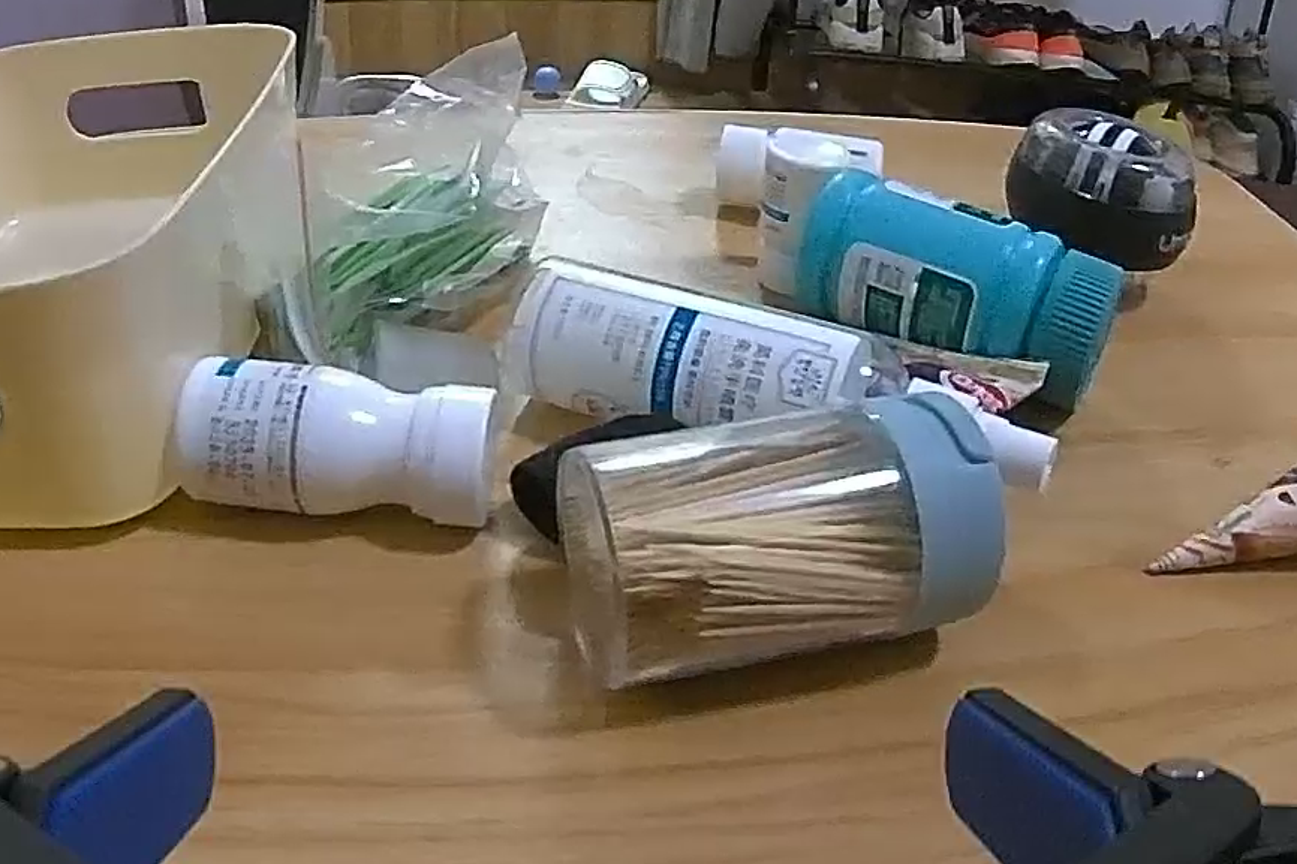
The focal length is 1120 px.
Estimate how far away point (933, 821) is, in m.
0.192
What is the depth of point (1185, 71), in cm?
184.1
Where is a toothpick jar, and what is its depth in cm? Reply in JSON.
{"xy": [778, 542], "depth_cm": 20.5}
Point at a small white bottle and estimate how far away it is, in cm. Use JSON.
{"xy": [328, 449], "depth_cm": 23.5}
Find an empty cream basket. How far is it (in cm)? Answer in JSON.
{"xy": [104, 360], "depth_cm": 22.2}
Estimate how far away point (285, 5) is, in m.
1.635
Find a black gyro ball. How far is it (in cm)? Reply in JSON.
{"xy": [1107, 180], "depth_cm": 34.5}
